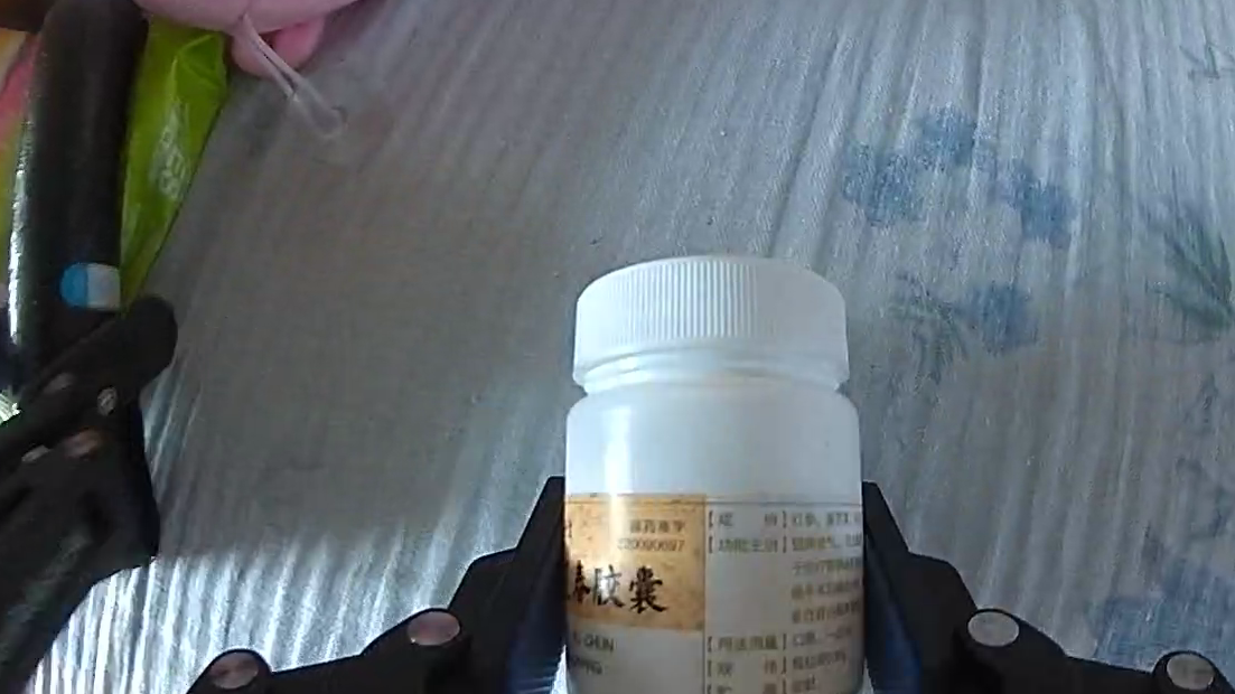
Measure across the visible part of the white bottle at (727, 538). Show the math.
Real span ≈ 3.9 cm
Opposite edges: (565, 540), (861, 537)
Apparent span = sqrt((861 - 565)^2 + (540 - 537)^2) = 296 px
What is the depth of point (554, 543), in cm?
9.2
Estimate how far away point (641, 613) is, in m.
0.078
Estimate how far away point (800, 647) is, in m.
0.077
